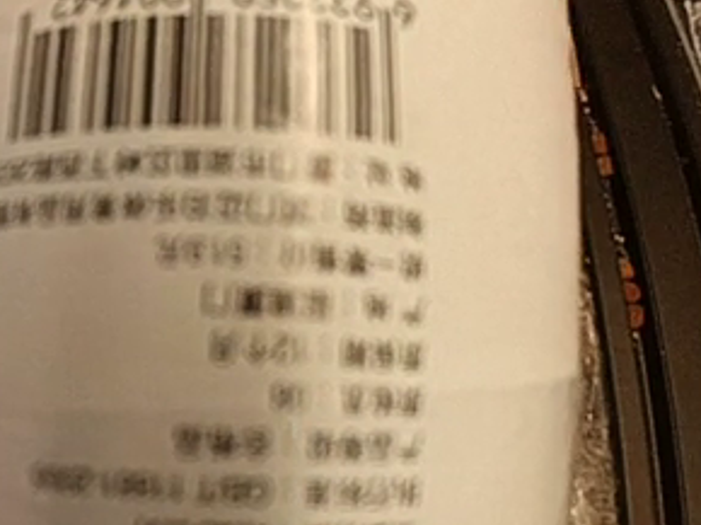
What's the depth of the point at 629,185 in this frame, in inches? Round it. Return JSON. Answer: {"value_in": 11}
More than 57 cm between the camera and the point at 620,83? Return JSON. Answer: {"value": false}
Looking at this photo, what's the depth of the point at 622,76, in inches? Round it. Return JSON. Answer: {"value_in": 12}
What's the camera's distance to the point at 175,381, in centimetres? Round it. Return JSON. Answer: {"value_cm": 4}
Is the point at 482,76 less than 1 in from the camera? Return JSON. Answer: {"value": false}
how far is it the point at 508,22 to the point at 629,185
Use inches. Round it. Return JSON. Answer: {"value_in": 9}
